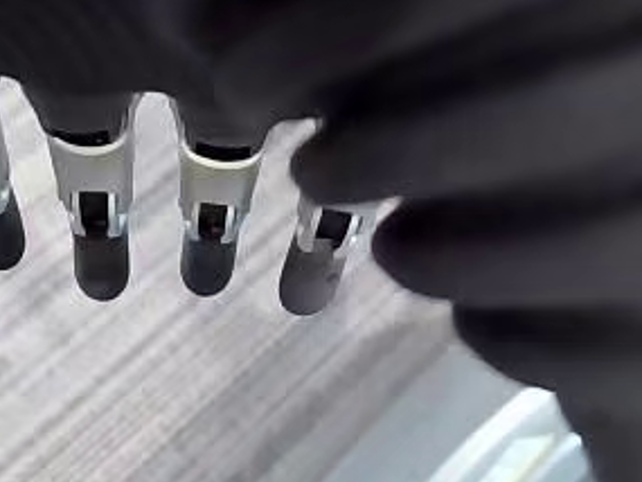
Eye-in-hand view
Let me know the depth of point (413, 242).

Point (413, 242) sits about 6.8 cm away.

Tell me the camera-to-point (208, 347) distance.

Somewhere near 56.7 cm.

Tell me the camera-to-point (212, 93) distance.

The depth is 7.2 cm.

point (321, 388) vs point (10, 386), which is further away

Probably point (321, 388).

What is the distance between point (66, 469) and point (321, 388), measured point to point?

It's about 23.1 cm.

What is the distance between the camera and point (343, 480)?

About 53.2 cm from the camera.

